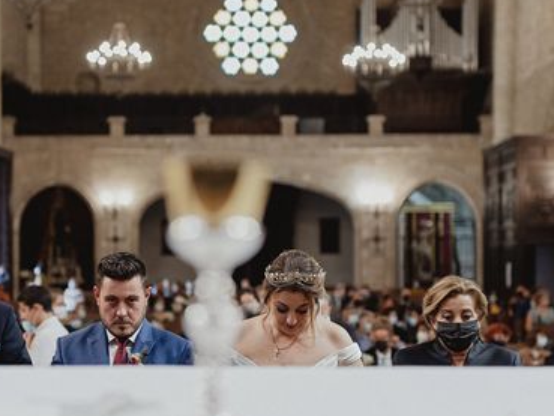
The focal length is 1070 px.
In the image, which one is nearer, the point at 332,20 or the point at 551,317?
the point at 551,317

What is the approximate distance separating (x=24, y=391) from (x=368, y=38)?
82.8 ft

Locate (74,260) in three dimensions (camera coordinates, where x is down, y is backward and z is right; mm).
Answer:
(1283, -26077, -4951)

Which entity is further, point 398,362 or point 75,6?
point 75,6

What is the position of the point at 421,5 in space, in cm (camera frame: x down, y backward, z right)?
(-387, -2068, 275)

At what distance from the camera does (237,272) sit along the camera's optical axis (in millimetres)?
28040

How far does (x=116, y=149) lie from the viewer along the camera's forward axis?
24.4 metres

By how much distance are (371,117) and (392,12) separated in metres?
4.32

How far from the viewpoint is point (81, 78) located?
28944 mm

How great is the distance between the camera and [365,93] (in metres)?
27.1

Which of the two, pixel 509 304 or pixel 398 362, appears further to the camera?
pixel 509 304

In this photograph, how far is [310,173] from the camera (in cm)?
2447

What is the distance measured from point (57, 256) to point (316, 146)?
691 cm

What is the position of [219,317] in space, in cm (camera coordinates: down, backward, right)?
(15, -149, -8)

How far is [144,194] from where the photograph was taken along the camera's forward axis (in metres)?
24.4

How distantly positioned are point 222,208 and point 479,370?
1.40m

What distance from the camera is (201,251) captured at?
1.46 meters

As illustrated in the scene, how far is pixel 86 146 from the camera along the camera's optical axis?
2436 centimetres

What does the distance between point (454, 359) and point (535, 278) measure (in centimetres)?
1629

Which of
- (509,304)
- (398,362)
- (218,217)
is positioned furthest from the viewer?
(509,304)

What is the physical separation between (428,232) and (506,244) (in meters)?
6.88

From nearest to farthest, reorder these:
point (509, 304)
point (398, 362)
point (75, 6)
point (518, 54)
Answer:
point (398, 362) → point (509, 304) → point (518, 54) → point (75, 6)

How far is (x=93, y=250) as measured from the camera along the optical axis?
1015 inches
